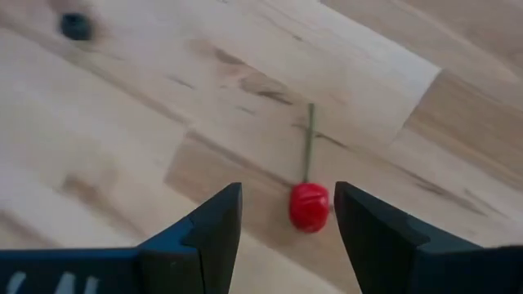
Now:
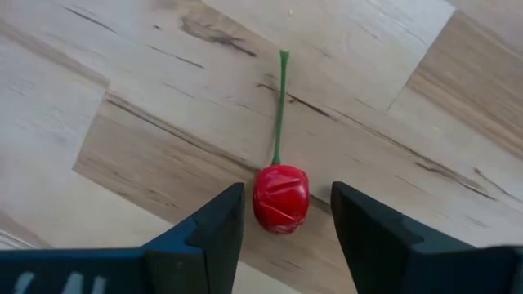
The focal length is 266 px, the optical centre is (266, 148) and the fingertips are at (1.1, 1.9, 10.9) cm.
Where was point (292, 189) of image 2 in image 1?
[317, 200]
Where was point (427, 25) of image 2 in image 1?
[419, 80]
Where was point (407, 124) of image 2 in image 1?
[407, 154]
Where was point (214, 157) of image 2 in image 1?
[261, 176]
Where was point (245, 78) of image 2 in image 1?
[283, 120]
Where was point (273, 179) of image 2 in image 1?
[303, 192]
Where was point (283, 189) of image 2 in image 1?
[311, 200]
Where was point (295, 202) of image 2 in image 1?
[319, 209]
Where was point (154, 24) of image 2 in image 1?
[222, 84]
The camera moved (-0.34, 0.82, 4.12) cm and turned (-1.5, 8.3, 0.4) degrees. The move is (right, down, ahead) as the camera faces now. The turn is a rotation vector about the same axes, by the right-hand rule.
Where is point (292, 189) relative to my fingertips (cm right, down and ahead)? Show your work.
Match in image 1: (317, 200)
Lens distortion: small
With the camera's turn undone = (317, 200) rotated by (1.5, -8.3, -0.4) degrees = (278, 192)
Shift in x = 278 - 292 = -14 px
Pixels from centre = 278 - 266 = 12 px
Depth = (focal length * move right - pixels from centre * move ahead) / shift = (266 * (-0.34) - 12 * 4.12) / (-14) = (-90.44 - 49.44) / (-14) = -139.88 / (-14) = 10.0 cm
Right of the camera = (x - centre x) * depth / focal length = (292 - 266) * 10.0 / 266 = 1.0 cm
Down from the camera = (y - centre y) * depth / focal length = (189 - 148) * 10.0 / 266 = 1.5 cm
Offset = (right, down, depth) - fingertips = (1.0, 1.5, 10.0) - (1.1, 1.9, 10.9) = (-0.1, -0.4, -0.9) cm
Between the fingers? yes
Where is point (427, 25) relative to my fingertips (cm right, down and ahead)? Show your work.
Match in image 1: (419, 80)
Lens distortion: small
With the camera's turn undone = (419, 80) rotated by (1.5, -8.3, -0.4) degrees = (372, 77)
Shift in x = 372 - 427 = -55 px
Pixels from centre = 372 - 266 = 106 px
Depth = (focal length * move right - pixels from centre * move ahead) / shift = (266 * (-0.34) - 106 * 4.12) / (-55) = (-90.44 - 436.72) / (-55) = -527.16 / (-55) = 9.6 cm
Right of the camera = (x - centre x) * depth / focal length = (427 - 266) * 9.6 / 266 = 5.8 cm
Down from the camera = (y - centre y) * depth / focal length = (25 - 148) * 9.6 / 266 = -4.4 cm
Offset = (right, down, depth) - fingertips = (5.8, -4.4, 9.6) - (1.1, 1.9, 10.9) = (4.7, -6.3, -1.3) cm
Between the fingers? no
